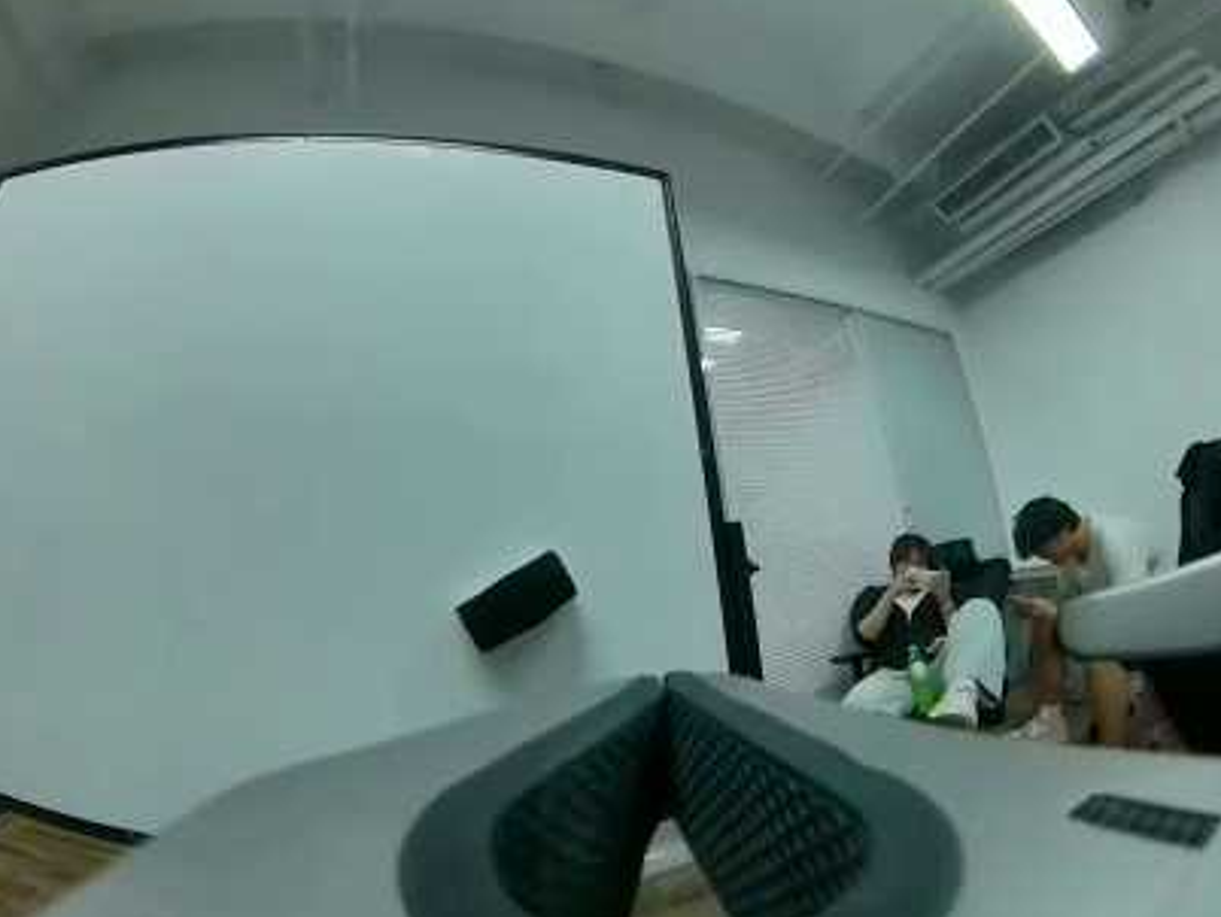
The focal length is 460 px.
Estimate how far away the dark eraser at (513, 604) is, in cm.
43.1
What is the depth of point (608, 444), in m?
0.523
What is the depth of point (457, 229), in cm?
52.7
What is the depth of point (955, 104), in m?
2.240
